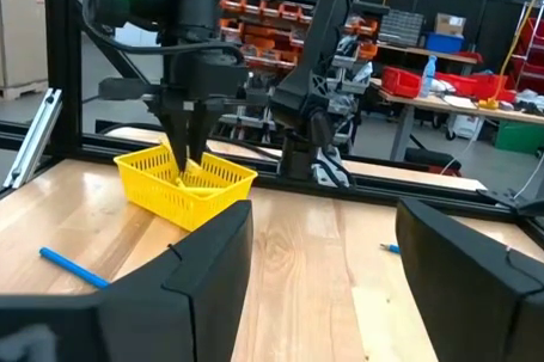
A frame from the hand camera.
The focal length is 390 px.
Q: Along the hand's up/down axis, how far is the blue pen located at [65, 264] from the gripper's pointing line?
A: Down: 17.6 cm
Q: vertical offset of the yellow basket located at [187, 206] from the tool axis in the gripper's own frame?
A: Down: 16.2 cm
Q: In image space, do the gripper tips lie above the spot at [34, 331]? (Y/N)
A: Y
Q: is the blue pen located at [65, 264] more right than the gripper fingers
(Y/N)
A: N
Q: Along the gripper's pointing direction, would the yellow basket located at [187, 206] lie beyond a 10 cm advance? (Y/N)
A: Y
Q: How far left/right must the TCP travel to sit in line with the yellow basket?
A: Left: 12.6 cm
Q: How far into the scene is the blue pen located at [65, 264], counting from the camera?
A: ~36.3 cm
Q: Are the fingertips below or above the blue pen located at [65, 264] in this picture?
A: Above
